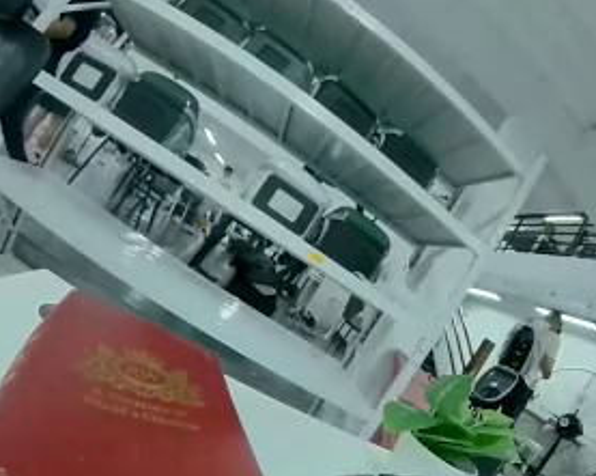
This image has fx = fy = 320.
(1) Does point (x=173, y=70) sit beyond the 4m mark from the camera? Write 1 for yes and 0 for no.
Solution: 0
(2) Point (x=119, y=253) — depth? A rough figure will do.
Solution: 1.3m.
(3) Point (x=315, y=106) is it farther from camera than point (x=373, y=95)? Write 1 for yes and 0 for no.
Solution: 0
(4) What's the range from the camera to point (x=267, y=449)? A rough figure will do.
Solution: 0.3m.
